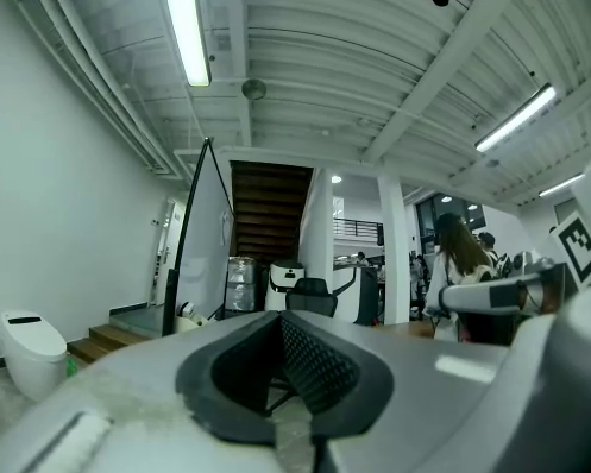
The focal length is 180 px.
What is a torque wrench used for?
Tightening bolts to a set torque
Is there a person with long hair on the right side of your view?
Yes, a person with long hair is standing on the right.
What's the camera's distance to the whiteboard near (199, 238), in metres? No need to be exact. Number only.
0.7
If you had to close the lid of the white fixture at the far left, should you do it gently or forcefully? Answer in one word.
Gently
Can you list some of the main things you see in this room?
Toilet, whiteboard, stairs, chair, people, ceiling lights
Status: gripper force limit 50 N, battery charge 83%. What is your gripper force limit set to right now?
The gripper force limit is set to 50 N.
